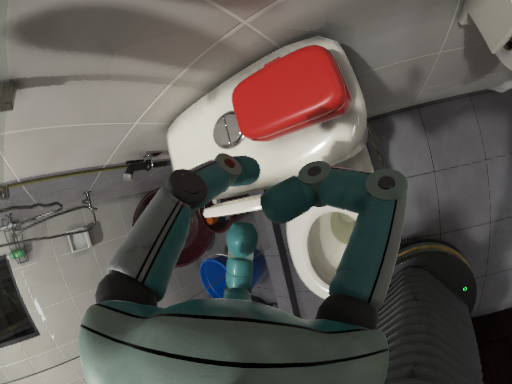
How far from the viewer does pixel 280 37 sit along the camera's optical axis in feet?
0.731

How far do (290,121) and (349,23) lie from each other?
179 millimetres

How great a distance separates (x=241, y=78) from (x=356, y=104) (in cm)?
17.5

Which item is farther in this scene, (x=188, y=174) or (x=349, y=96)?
(x=349, y=96)

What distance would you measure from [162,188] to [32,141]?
0.407m

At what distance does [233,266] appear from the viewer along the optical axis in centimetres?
12.7

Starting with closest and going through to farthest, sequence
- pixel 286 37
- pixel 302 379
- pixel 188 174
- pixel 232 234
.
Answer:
pixel 302 379 → pixel 188 174 → pixel 232 234 → pixel 286 37

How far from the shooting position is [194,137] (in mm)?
369

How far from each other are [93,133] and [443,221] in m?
1.289

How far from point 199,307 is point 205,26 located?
25.0 cm

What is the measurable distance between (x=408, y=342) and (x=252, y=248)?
53.5cm

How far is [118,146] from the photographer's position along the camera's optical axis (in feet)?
1.447

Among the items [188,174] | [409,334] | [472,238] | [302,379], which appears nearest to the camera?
[302,379]

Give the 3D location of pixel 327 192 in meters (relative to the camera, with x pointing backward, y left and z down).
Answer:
(-0.086, -0.030, 0.000)

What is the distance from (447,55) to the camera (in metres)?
0.252

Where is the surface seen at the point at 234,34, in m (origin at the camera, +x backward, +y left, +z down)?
(-0.200, 0.026, -0.189)

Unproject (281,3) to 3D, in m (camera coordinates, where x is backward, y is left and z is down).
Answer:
(-0.158, -0.027, -0.201)

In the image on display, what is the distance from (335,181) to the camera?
0.083 m

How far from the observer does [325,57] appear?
0.167 m

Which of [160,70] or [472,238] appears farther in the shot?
[472,238]

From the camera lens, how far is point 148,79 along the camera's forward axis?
23.8 cm

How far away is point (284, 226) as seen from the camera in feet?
4.005

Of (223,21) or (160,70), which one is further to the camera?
(160,70)
